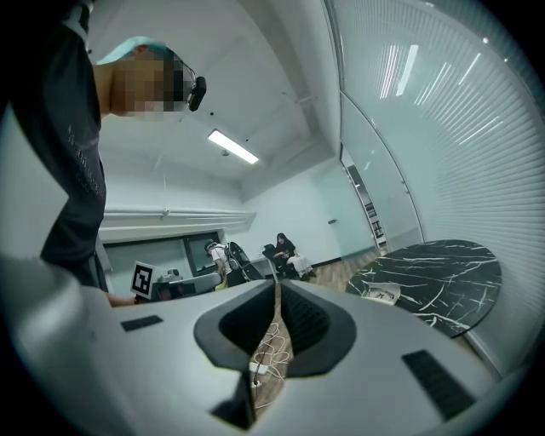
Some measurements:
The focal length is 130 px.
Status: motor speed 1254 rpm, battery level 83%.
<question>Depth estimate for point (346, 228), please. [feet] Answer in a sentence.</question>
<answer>The distance from the camera to point (346, 228) comes out to 9.4 ft.</answer>
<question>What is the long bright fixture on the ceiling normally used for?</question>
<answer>Lighting the room.</answer>
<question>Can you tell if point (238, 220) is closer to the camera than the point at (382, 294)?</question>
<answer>no</answer>
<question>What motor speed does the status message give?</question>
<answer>1254 rpm.</answer>
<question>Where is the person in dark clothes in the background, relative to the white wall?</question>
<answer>The person in dark clothes is sitting in front of the white wall.</answer>
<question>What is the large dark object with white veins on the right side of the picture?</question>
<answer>It is a round table with a black marble-patterned top.</answer>
